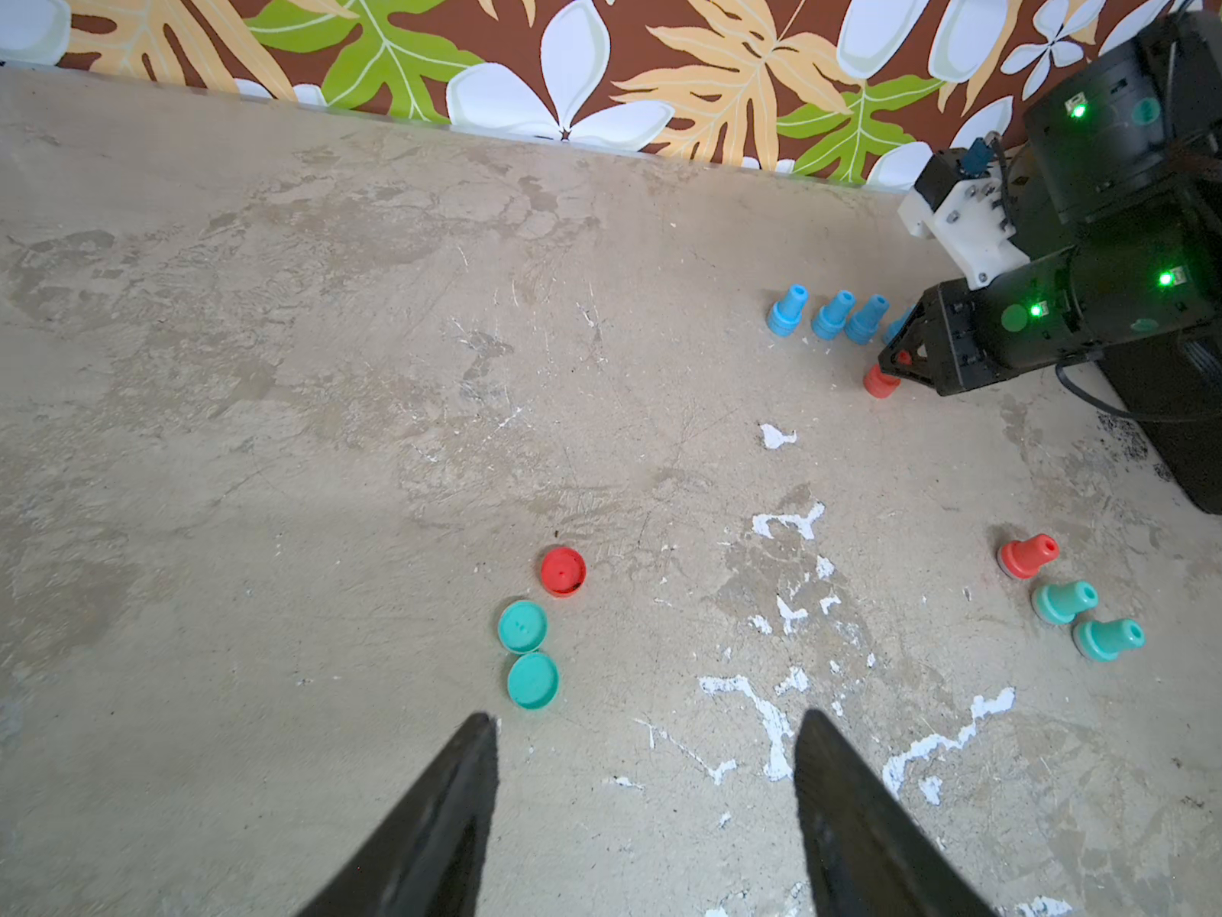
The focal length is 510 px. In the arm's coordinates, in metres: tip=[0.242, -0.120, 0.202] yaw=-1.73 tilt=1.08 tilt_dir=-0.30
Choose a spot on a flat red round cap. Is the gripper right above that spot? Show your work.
Flat red round cap: pixel (561, 571)
Going straight down, the gripper lands at: (552, 788)
Offset right in the image ≈ -0.006 m
Offset up in the image ≈ 0.100 m
Image right, in the arm's axes = (cos(yaw), sin(yaw)) = (cos(-1.73), sin(-1.73)) = (-0.159, -0.987)
Image up, in the arm's axes = (-sin(yaw), cos(yaw)) = (0.987, -0.159)
Move = offset right × image right + offset up × image up = -0.006 × (-0.159, -0.987) + 0.100 × (0.987, -0.159) = (0.100, -0.010) m
Goal = tip + move = (0.242, -0.120) + (0.100, -0.010) = (0.342, -0.130) m
Distance to move = √(0.100² + (-0.010)²) = 0.100 m
Lined up (within 0.02 m)? 0.100 ≥ 0.02, so no
